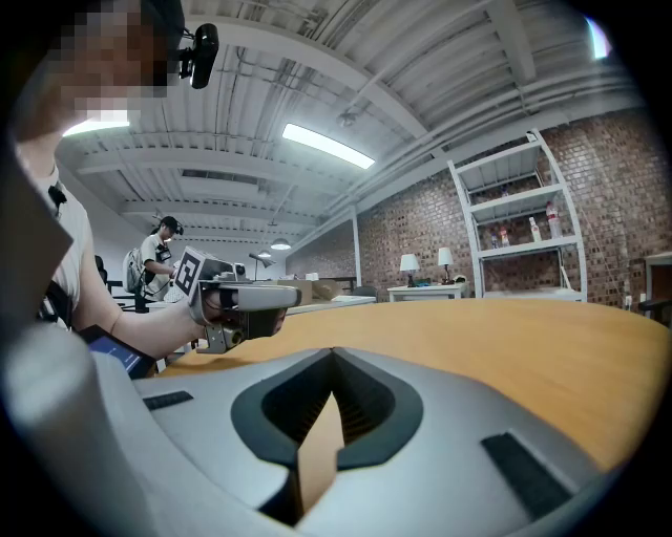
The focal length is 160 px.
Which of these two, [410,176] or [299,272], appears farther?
[299,272]

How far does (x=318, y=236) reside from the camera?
4.416 m

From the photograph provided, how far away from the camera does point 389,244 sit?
8.535 ft

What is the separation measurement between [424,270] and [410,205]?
1030 millimetres

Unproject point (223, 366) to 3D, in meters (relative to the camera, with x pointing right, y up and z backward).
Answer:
(-0.192, -0.169, -0.207)

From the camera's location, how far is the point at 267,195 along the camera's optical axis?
2.961 m

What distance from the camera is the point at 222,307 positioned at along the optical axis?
18.4cm

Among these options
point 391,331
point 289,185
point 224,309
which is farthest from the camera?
point 289,185

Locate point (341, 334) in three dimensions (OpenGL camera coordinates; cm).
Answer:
(1.2, -16.9, -37.8)

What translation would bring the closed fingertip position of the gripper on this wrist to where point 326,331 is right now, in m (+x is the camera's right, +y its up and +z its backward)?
(-0.022, -0.120, -0.294)

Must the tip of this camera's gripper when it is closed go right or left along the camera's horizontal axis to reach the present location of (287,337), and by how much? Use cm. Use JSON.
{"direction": "left", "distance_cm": 11.8}

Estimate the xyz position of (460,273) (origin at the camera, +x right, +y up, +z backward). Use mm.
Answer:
(1554, -84, -1705)

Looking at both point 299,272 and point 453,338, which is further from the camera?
point 299,272

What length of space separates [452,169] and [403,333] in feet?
5.621

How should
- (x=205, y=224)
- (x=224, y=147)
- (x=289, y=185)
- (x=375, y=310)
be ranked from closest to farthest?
(x=375, y=310) → (x=224, y=147) → (x=289, y=185) → (x=205, y=224)

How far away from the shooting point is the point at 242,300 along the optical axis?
17.5 centimetres

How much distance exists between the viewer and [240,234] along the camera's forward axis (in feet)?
13.999

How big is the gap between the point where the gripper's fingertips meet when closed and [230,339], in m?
0.169

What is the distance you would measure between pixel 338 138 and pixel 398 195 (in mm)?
1288

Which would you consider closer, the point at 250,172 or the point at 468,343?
the point at 468,343

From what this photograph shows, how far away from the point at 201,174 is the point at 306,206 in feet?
7.382

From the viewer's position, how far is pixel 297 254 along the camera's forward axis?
5037mm

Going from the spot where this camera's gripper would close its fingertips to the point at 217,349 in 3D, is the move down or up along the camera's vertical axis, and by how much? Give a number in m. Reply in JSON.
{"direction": "down", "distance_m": 0.066}

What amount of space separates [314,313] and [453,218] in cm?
212.3

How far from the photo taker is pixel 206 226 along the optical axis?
3735 mm

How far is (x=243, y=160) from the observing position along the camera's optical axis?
1865 millimetres

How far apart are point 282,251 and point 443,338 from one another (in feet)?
15.352
